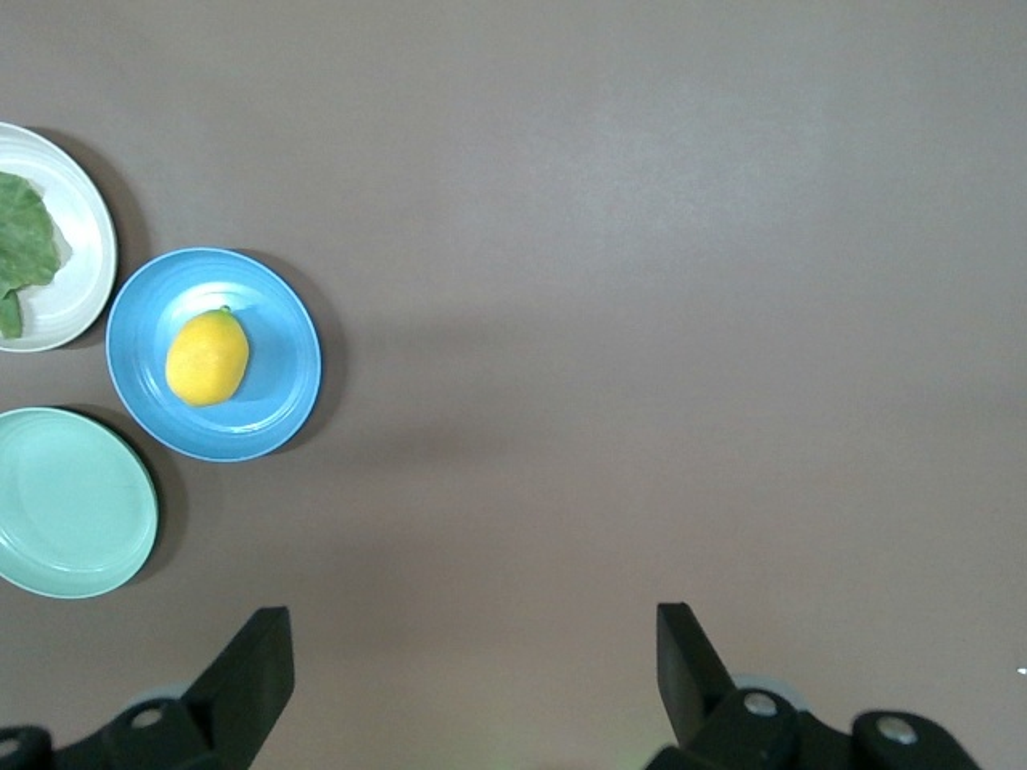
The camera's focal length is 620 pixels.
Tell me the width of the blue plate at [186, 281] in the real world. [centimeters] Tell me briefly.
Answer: The physical width of the blue plate at [186, 281] comes out to 19.8 centimeters.
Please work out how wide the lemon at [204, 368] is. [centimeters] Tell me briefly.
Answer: For the lemon at [204, 368], the width is 7.2 centimeters.
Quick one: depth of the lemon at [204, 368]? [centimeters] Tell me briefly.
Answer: Looking through the camera, the lemon at [204, 368] is about 52.4 centimeters away.
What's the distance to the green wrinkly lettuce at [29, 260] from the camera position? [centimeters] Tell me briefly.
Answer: The green wrinkly lettuce at [29, 260] has a depth from the camera of 56.8 centimeters.
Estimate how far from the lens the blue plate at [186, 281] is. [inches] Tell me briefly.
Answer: The blue plate at [186, 281] lies at roughly 22.6 inches from the camera.
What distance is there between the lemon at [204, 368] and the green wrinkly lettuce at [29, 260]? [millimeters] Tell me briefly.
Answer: Going straight from the lemon at [204, 368] to the green wrinkly lettuce at [29, 260] covers 216 millimeters.
